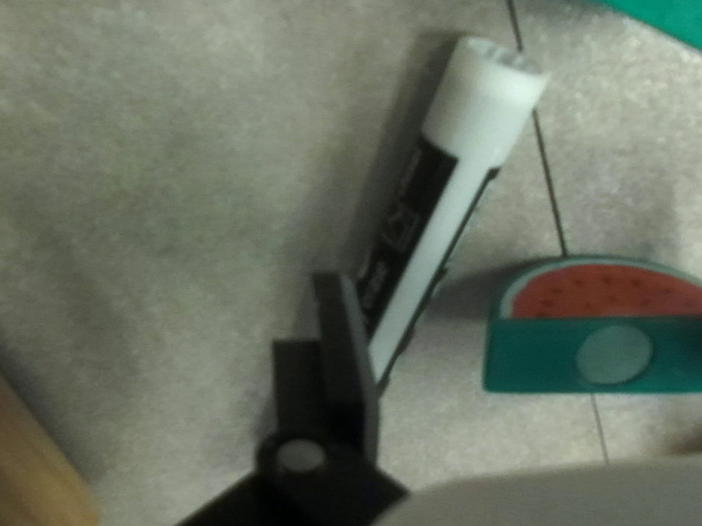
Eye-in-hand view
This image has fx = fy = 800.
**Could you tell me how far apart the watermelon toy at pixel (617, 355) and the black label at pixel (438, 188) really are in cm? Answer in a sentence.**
The real-world distance between the watermelon toy at pixel (617, 355) and the black label at pixel (438, 188) is approximately 5.2 centimetres.

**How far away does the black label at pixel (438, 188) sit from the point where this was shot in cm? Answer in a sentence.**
The black label at pixel (438, 188) sits 16.3 centimetres from the camera.

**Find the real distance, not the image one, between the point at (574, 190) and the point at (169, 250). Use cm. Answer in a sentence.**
The segment joining the point at (574, 190) and the point at (169, 250) has a length of 9.2 centimetres.

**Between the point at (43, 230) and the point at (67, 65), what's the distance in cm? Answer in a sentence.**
As the crow flies, the point at (43, 230) to the point at (67, 65) is 4.1 centimetres.

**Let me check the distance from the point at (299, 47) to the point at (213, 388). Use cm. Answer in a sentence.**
The 3D distance between the point at (299, 47) and the point at (213, 388) comes to 9.2 centimetres.

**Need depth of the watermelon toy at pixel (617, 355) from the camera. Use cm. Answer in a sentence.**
The distance between the lens and the watermelon toy at pixel (617, 355) is 17.4 centimetres.

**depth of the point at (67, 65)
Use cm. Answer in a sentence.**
The camera sees the point at (67, 65) at a depth of 16.5 centimetres.

